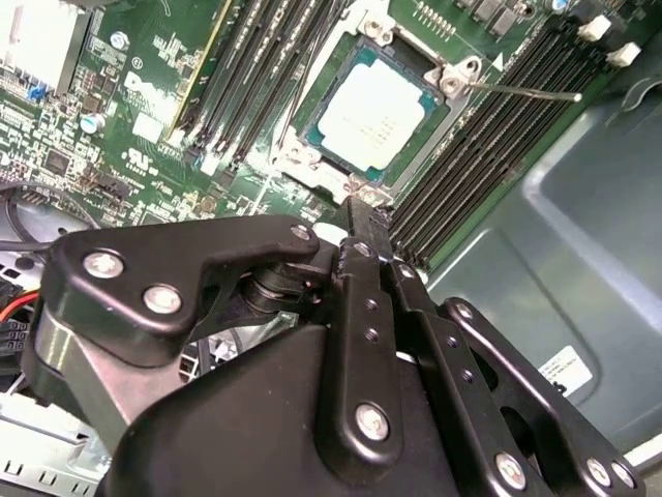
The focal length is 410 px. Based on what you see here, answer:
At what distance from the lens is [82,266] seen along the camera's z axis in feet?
0.213

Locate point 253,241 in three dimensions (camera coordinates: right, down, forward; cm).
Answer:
(-1.8, -0.1, 9.7)

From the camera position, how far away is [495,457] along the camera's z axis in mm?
67

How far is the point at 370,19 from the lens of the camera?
185mm

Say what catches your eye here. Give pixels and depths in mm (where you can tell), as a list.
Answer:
- cpu (378, 109): 201 mm
- thin locking lever (528, 93)

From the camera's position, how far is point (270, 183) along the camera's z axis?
23.0 centimetres

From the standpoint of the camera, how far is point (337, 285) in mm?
101

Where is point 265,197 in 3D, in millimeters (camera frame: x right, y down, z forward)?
(-37, -28, 235)

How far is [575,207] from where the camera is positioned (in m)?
0.191

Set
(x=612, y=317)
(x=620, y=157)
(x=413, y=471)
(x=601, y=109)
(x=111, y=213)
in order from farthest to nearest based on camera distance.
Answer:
(x=111, y=213), (x=601, y=109), (x=620, y=157), (x=612, y=317), (x=413, y=471)

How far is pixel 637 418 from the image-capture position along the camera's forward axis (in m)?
0.123

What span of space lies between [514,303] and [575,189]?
0.064 metres

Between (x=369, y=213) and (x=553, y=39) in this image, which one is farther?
(x=553, y=39)

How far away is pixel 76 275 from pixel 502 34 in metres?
0.199

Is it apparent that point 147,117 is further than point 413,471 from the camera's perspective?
Yes

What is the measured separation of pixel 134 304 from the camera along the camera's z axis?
6.4 cm

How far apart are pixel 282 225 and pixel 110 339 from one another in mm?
56

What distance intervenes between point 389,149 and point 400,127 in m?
0.012
